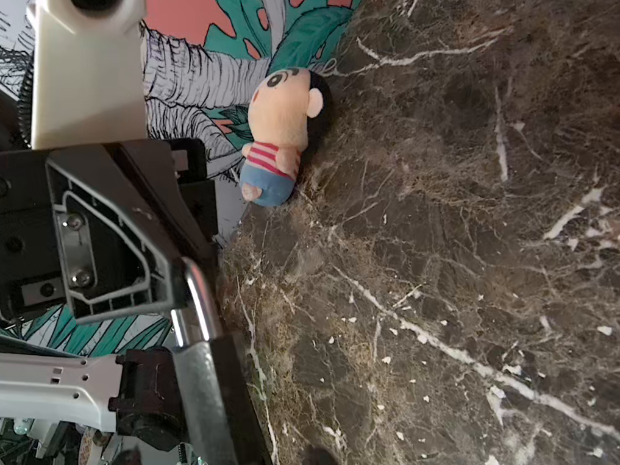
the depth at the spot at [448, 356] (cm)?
Somewhere near 32.5 cm.
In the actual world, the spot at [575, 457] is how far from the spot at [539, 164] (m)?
It comes to 0.174 m.
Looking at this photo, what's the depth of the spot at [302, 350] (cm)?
The depth is 44.6 cm.
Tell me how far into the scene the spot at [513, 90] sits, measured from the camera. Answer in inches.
Looks like 14.5 in.
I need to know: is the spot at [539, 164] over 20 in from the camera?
no
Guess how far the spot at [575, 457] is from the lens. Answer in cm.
It's 25.3 cm away.
